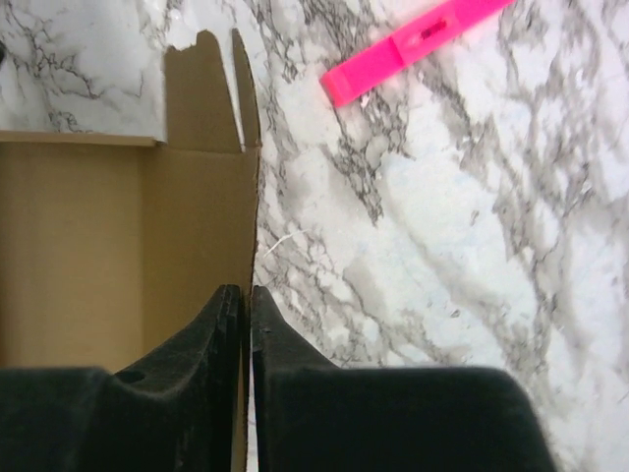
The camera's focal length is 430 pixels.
**Which side of the photo is the box at pixel (109, 218) not on, right or left?
(1) right
(2) left**
(1) right

**Would shifting the gripper to the left, as the camera sees it, shrink its sideways misalignment with the pink marker at pixel (392, 51)?
(1) yes
(2) no**
(2) no

